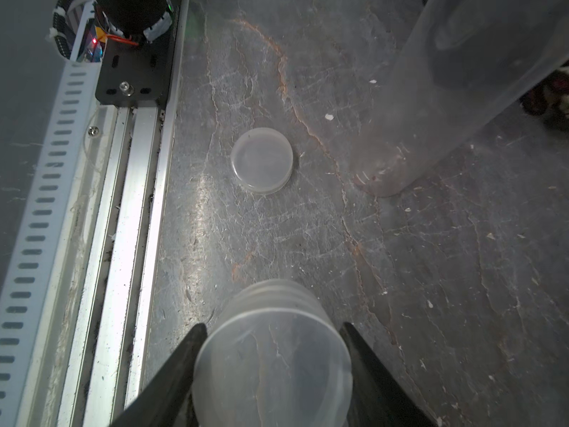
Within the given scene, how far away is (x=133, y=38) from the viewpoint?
236 mm

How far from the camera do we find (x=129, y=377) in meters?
0.18

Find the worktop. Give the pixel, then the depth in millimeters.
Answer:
[419,276], 198 millimeters

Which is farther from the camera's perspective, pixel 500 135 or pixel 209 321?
pixel 500 135

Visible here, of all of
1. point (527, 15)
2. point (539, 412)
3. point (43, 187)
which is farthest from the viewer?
point (43, 187)

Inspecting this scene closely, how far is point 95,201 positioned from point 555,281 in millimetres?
389

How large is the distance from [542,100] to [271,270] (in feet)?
0.91

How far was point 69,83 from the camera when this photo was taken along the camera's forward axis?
0.24 m

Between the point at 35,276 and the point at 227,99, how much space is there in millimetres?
223

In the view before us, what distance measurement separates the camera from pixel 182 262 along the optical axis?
0.650 feet

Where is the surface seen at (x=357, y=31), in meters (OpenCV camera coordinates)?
(0.079, -0.185, 0.258)

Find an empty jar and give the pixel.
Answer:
(271,369)

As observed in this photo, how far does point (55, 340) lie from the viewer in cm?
18.2

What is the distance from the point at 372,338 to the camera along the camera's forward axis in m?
0.19

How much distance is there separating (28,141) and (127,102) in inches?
4.06

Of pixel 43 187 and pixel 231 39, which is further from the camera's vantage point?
pixel 231 39

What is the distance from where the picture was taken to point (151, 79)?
0.23 m

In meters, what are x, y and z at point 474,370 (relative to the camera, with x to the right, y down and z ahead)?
(0.138, 0.106, 0.183)

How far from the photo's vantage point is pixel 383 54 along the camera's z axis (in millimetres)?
250
